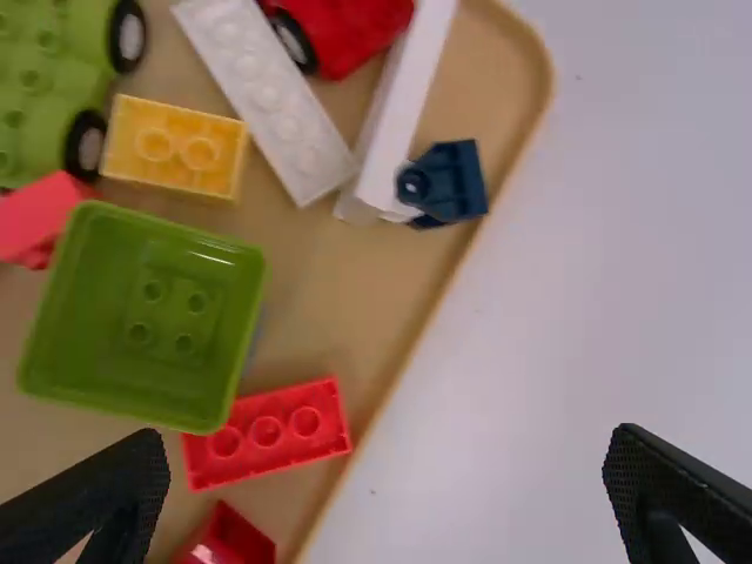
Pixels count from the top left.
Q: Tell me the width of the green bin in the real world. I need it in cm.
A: roughly 6.4 cm
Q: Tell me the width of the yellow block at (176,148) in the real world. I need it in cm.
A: roughly 3.3 cm
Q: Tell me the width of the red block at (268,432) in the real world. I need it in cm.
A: roughly 3.1 cm
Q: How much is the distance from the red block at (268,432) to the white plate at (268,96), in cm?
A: Estimated: 13.9 cm.
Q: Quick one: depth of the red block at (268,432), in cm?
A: 18.5 cm, roughly.
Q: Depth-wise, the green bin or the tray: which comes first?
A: The green bin, it seems.
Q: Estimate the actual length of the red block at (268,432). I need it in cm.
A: close to 6.5 cm
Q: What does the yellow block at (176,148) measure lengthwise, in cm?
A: That's around 5.0 cm.
